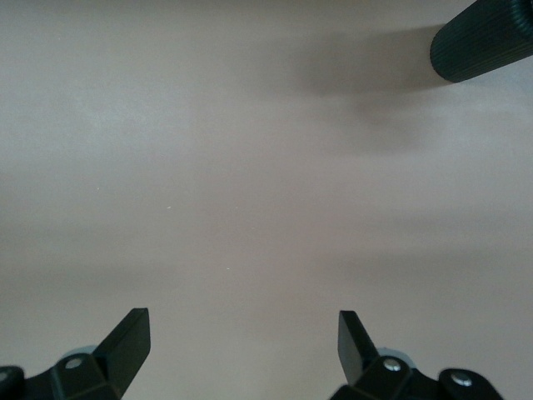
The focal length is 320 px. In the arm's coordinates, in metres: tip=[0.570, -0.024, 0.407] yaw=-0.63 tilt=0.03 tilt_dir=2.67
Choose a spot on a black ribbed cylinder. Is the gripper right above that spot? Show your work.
Black ribbed cylinder: pixel (489, 37)
Spot straight below the gripper: (267, 207)
Gap right in the picture ≈ 0.272 m
Gap up in the picture ≈ 0.223 m
Picture right, in the arm's axes = (cos(yaw), sin(yaw)) = (cos(-0.63), sin(-0.63)) = (0.808, -0.589)
Picture up, in the arm's axes = (-sin(yaw), cos(yaw)) = (0.589, 0.808)
Move = gap right × picture right + gap up × picture up = 0.272 × (0.808, -0.589) + 0.223 × (0.589, 0.808) = (0.351, 0.020) m
New position = tip + move = (0.570, -0.024) + (0.351, 0.020) = (0.921, -0.004) m
Length of the move = √(0.351² + 0.020²) = 0.352 m
Lined up (within 0.02 m)? 0.352 ≥ 0.02, so no
